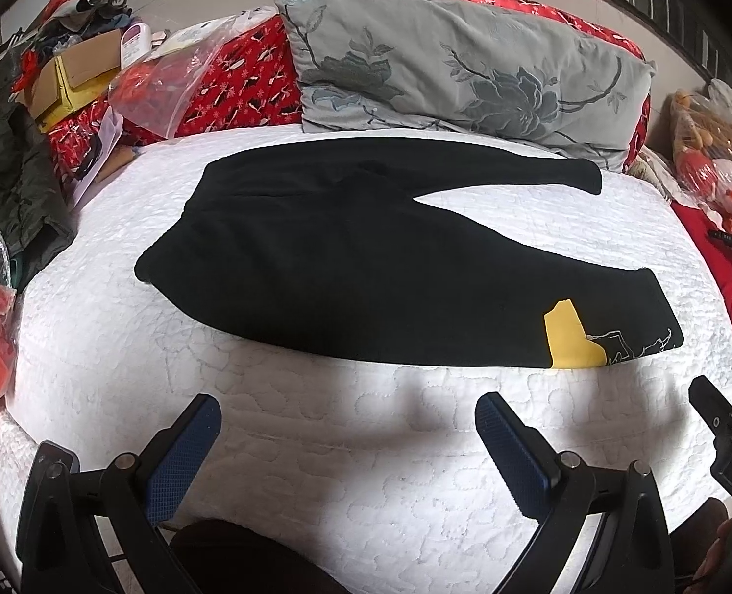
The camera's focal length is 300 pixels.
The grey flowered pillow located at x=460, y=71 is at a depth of 336 millimetres.
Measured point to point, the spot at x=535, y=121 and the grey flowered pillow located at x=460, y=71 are 150 millimetres apart.
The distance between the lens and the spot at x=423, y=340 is 190 millimetres.
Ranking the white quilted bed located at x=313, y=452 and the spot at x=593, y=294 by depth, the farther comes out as the spot at x=593, y=294.
